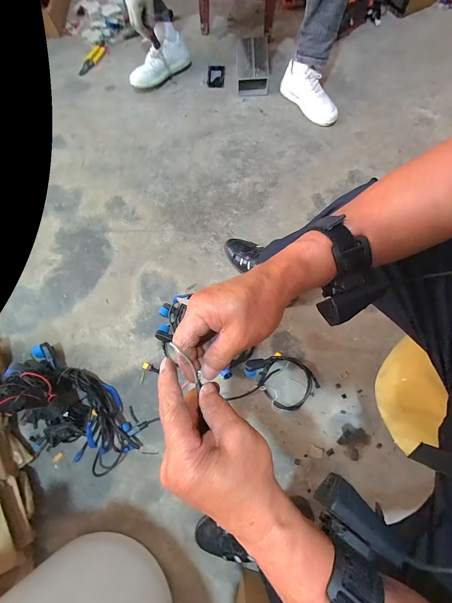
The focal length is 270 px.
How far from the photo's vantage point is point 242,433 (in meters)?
0.207

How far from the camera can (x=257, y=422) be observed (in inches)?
27.21

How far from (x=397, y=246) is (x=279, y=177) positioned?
0.718 m

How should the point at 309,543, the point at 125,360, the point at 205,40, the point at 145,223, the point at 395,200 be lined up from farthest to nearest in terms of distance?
the point at 205,40 → the point at 145,223 → the point at 125,360 → the point at 395,200 → the point at 309,543

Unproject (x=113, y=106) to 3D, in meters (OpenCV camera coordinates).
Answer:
(-0.423, -0.732, 1.000)

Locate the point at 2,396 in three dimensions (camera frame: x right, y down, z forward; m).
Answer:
(-0.458, 0.194, 0.544)

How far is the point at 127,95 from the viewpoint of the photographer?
998 mm

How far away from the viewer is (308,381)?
713 mm

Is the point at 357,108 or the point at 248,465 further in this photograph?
the point at 357,108

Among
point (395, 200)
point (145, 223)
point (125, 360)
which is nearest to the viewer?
point (395, 200)

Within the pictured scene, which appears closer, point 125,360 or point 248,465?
point 248,465

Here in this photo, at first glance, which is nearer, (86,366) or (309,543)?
(309,543)

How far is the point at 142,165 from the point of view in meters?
0.932

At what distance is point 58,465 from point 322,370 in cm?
72.1

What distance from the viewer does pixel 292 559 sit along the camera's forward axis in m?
0.185

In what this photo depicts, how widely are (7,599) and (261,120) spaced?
1.327 m

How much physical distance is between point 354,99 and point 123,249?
0.972m

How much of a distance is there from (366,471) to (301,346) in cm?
33.9

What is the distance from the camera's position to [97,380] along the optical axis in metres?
0.721

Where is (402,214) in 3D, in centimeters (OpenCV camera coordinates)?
(16.1, -8.0, 24.3)

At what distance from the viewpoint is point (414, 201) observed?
0.798ft

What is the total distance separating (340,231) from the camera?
252 mm

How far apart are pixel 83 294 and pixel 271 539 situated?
2.568 ft
